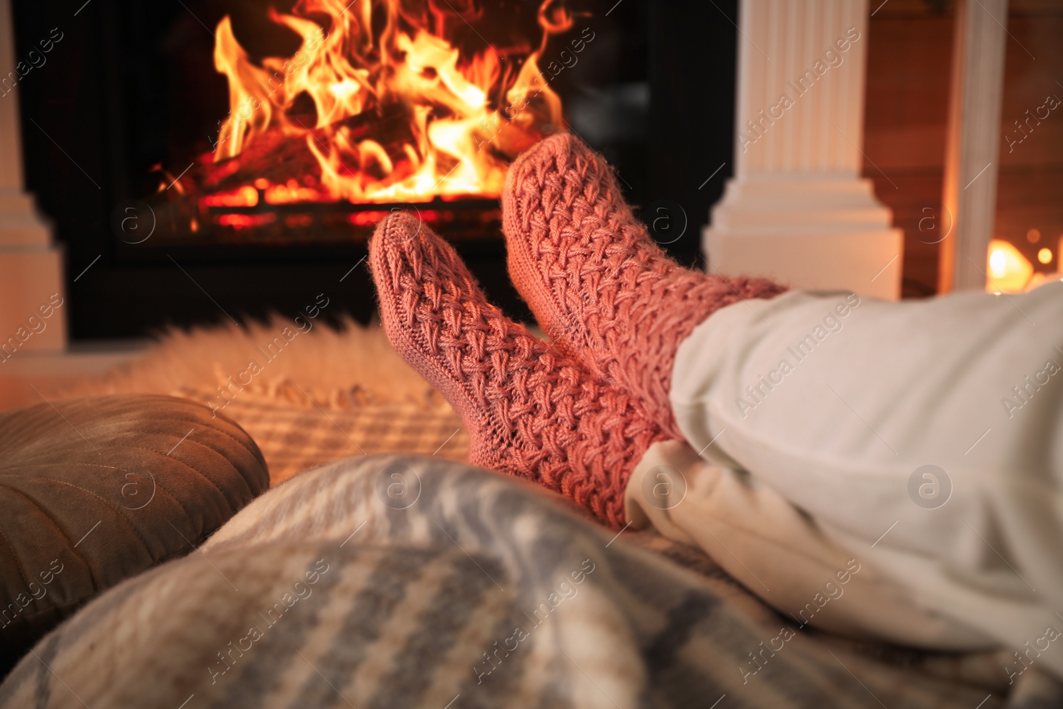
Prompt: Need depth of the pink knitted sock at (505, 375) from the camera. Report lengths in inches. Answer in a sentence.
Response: The depth of the pink knitted sock at (505, 375) is 31.6 inches.

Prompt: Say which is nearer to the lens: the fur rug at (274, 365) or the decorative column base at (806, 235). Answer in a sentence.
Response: Looking at the fur rug at (274, 365) and the decorative column base at (806, 235), the camera sits closer to the fur rug.

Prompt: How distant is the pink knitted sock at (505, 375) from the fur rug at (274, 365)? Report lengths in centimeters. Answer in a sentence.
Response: The actual distance between the fur rug at (274, 365) and the pink knitted sock at (505, 375) is close to 52.3 centimeters.

